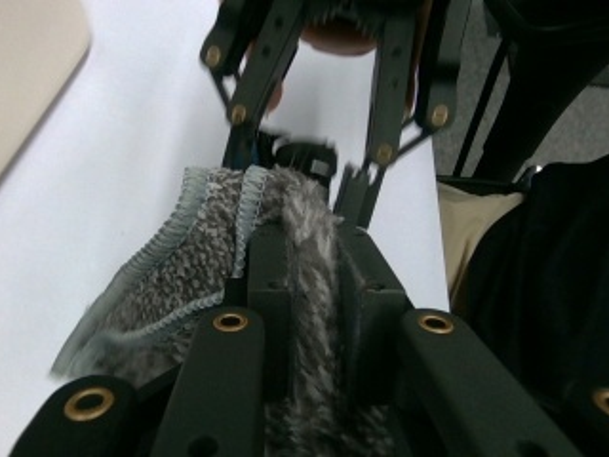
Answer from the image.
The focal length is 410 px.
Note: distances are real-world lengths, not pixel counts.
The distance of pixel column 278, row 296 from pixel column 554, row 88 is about 45.7cm.
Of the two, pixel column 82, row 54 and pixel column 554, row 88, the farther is pixel column 554, row 88.
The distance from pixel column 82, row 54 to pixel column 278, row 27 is 23.4cm.
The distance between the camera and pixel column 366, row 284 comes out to 7.7cm.
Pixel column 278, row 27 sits 14.5cm from the camera.
